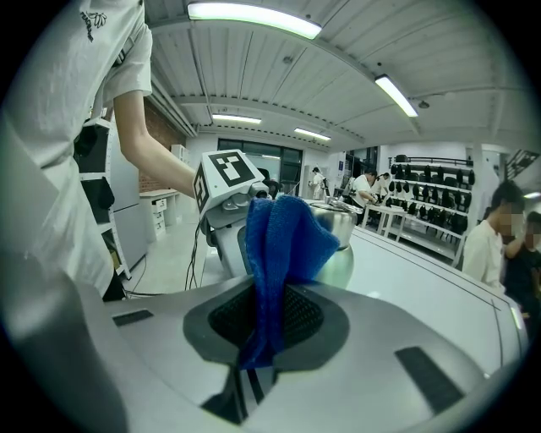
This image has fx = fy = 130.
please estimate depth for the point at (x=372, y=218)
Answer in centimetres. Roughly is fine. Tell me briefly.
It's about 330 centimeters away.

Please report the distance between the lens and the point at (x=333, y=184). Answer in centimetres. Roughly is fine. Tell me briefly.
Approximately 514 centimeters.

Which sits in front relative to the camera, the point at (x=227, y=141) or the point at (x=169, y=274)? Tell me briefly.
Closer: the point at (x=169, y=274)

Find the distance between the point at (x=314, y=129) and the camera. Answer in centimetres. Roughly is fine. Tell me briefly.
The camera is 347 centimeters from the point at (x=314, y=129).

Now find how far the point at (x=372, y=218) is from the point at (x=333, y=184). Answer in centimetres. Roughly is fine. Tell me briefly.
I get 236 centimeters.

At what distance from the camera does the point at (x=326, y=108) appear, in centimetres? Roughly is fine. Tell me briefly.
The point at (x=326, y=108) sits about 227 centimeters away.

